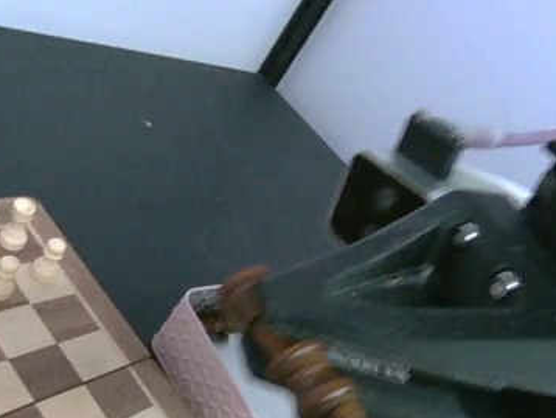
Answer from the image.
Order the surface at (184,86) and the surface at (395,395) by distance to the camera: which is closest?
The surface at (395,395)
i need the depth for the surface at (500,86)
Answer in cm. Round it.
77 centimeters
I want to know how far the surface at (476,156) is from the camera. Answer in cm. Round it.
78 centimeters
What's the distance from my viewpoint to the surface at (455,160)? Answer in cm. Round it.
23 centimeters
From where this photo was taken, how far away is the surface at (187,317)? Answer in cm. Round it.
37 centimeters
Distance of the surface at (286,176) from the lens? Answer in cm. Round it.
71 centimeters
